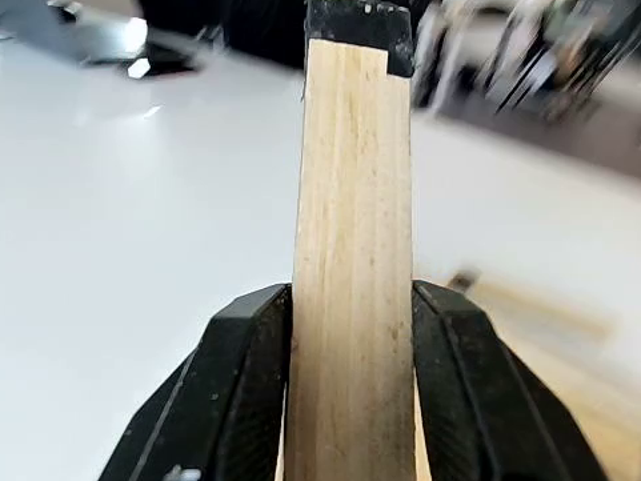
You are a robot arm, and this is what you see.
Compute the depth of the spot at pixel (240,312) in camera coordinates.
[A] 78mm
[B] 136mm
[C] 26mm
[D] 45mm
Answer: A
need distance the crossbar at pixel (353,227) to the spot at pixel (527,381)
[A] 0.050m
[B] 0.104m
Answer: A
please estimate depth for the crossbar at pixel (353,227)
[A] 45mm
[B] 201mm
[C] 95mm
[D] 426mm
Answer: C
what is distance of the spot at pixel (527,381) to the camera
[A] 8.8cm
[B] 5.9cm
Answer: B
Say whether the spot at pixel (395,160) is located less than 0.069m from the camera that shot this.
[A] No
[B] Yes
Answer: A
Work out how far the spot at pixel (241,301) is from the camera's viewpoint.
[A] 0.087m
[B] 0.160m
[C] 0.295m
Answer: A
